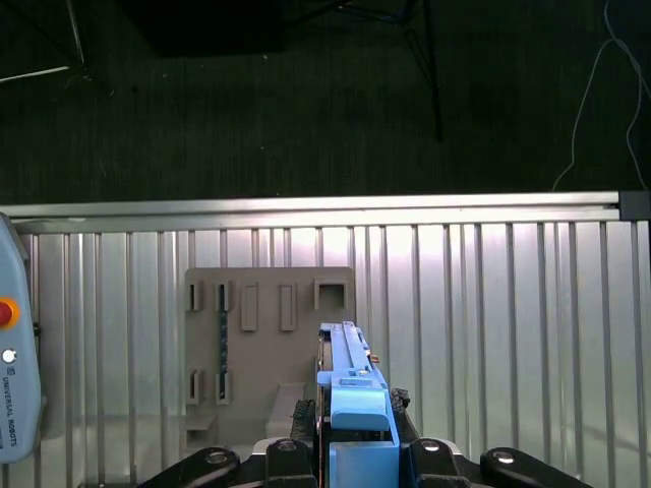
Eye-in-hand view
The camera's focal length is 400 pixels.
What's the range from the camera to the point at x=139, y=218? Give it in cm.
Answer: I'd say 50.1 cm.
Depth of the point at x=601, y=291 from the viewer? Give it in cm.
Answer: Depth: 49.8 cm.
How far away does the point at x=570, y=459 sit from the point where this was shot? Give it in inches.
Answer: The point at x=570, y=459 sits about 19.4 in away.
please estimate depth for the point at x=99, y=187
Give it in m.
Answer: It's 1.289 m away.
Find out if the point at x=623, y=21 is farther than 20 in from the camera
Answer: yes
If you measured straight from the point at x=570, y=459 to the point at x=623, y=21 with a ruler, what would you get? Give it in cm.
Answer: 150.7 cm
